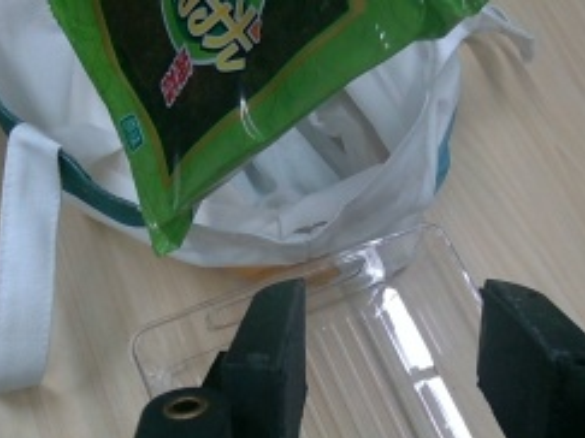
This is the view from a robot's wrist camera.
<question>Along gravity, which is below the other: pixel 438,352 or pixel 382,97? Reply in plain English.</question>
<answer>Pixel 438,352 is lower.</answer>
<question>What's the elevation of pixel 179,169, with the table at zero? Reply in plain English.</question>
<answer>Its height is 14.6 cm.</answer>
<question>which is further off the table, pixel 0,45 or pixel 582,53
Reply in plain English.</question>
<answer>It's pixel 0,45.</answer>
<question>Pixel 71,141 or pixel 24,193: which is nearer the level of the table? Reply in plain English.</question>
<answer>Pixel 71,141 is lower.</answer>
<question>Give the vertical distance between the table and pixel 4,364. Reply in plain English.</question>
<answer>Its height is 4.4 cm.</answer>
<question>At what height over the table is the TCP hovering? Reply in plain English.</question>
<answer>I'd estimate 19.7 cm.</answer>
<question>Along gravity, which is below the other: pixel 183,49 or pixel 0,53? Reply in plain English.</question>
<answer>Pixel 0,53 is lower.</answer>
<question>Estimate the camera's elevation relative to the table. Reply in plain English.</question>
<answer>The camera is at 30.1 cm.</answer>
